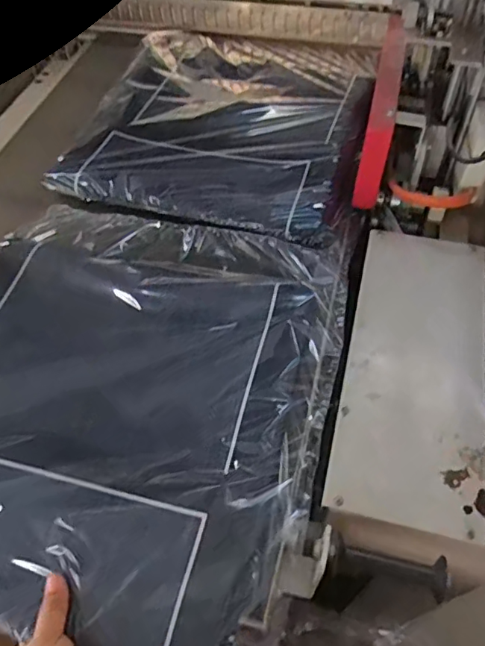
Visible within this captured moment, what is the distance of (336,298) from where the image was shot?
2.219 ft

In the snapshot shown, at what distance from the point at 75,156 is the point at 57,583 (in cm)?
63.9

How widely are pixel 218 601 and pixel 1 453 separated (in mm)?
279

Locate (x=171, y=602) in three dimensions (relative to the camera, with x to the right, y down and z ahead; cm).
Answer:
(-6.5, 25.8, 47.7)

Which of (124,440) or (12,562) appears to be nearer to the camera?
(12,562)

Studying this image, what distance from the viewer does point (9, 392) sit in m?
0.602

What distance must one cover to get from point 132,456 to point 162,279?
231mm

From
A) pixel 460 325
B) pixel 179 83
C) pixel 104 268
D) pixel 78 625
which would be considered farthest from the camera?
pixel 179 83

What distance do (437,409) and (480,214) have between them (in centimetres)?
49.5

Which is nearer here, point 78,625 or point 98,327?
point 78,625

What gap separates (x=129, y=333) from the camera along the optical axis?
2.140 feet

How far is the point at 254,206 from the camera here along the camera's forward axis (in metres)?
0.774

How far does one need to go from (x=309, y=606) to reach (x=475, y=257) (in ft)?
2.387

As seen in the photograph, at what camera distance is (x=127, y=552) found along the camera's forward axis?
49.0 cm

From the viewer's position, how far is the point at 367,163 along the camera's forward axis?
28.17 inches

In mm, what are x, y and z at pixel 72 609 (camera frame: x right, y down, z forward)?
(-154, 259, 466)

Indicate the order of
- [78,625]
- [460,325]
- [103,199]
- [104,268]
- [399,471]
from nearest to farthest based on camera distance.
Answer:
[78,625]
[399,471]
[460,325]
[104,268]
[103,199]

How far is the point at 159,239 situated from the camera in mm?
741

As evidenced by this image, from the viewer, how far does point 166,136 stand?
2.919ft

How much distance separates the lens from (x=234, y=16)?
1.072m

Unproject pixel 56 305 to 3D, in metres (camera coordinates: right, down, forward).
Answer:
(-0.238, -0.022, 0.661)

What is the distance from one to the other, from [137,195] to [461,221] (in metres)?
0.487

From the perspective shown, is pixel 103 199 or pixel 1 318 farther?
pixel 103 199
